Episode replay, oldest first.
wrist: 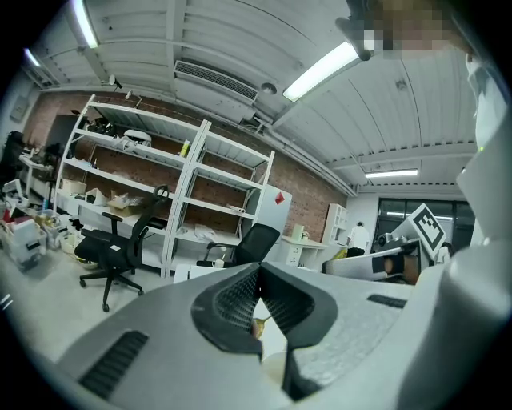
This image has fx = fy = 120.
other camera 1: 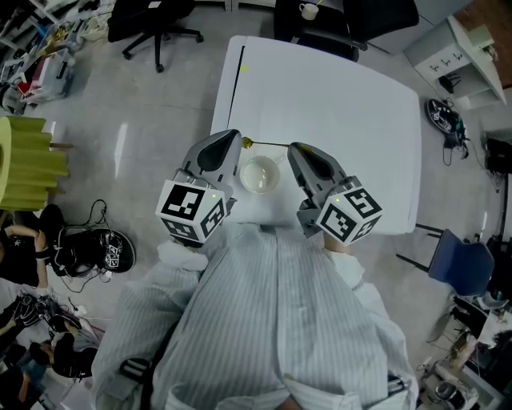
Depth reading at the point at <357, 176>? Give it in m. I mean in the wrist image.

approximately 3.03 m

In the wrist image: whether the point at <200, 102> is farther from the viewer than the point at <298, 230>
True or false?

false

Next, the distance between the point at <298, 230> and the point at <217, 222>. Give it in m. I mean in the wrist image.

approximately 1.68 m

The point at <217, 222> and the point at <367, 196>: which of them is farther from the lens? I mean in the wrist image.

the point at <367, 196>

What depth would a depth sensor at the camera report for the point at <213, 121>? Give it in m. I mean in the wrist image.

approximately 1.93 m

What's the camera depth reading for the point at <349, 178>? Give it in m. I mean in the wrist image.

approximately 3.39 m

